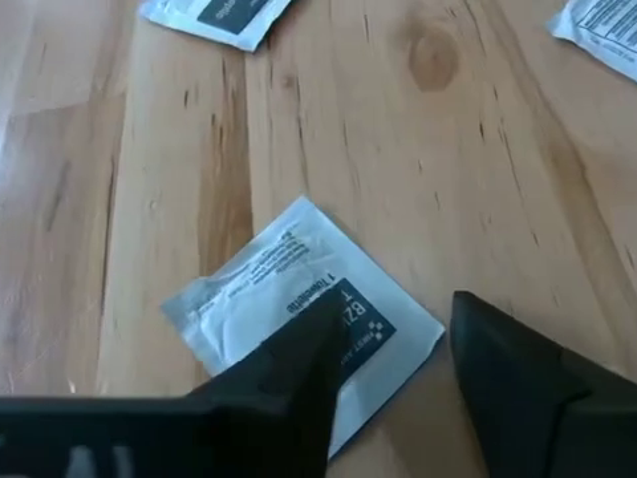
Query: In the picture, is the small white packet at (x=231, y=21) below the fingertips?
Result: No.
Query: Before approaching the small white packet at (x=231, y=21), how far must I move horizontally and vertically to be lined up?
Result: I'd say 2.1 inches left and 3.0 inches up.
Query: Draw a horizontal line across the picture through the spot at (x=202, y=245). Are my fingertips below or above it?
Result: The fingertips appear below the spot at (x=202, y=245) in the picture.
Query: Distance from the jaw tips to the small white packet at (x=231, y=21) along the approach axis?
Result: 2.4 inches.
